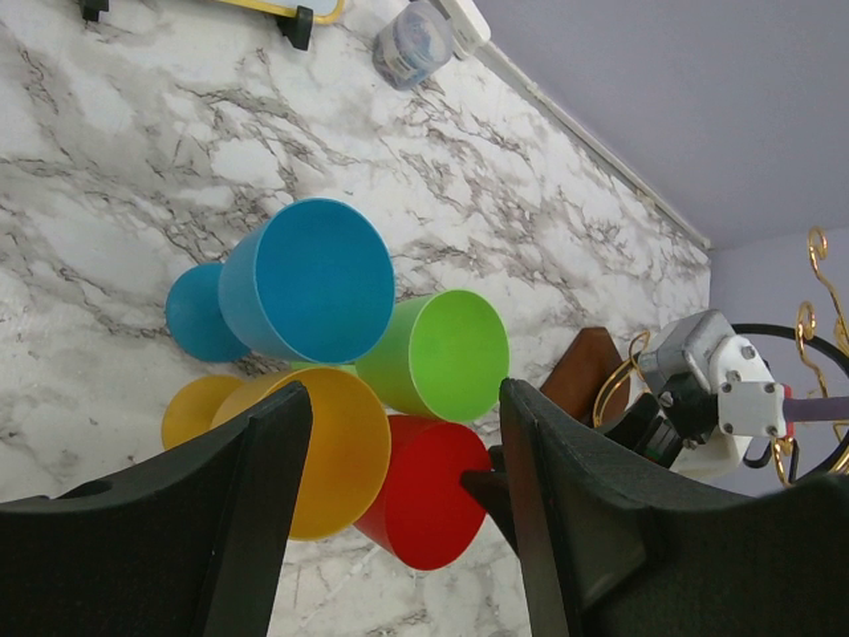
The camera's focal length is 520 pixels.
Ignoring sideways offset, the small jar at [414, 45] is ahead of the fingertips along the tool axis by 0.410 meters.
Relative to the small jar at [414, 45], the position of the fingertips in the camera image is lower.
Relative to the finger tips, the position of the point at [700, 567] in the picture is lower.
